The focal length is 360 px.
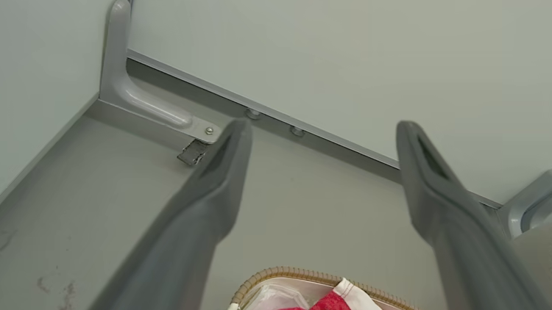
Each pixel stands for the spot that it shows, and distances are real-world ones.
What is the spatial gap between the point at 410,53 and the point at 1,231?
68.6 centimetres

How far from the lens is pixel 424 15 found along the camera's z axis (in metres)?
0.567

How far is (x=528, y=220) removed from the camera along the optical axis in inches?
33.70

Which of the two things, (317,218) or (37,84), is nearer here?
(37,84)

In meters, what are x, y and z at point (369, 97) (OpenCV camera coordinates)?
(0.189, -0.117, 0.699)

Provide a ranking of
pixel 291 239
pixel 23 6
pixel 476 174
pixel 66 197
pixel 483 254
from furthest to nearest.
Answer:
pixel 476 174, pixel 291 239, pixel 66 197, pixel 23 6, pixel 483 254

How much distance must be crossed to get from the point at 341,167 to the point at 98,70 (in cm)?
53.8

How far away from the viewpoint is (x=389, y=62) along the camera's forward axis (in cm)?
63.7

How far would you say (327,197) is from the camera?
30.45 inches

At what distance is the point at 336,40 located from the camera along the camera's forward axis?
0.624 metres

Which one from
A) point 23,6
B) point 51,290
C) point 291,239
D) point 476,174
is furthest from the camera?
point 476,174

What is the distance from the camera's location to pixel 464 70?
626 millimetres

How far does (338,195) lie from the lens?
0.787 meters

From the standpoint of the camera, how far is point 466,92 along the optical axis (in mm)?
657

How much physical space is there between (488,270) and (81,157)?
66.8 cm

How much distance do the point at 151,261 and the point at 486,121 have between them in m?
0.786

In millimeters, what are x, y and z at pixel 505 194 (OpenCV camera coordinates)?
(566, 100, 839)

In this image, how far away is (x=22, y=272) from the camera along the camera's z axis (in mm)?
501

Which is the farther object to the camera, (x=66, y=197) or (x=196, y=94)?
(x=196, y=94)

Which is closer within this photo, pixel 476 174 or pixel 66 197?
pixel 66 197

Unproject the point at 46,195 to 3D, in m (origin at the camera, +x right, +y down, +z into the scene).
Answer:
(-0.339, 0.059, 0.570)

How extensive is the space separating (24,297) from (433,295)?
2.194 feet

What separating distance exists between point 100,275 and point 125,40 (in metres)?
0.338
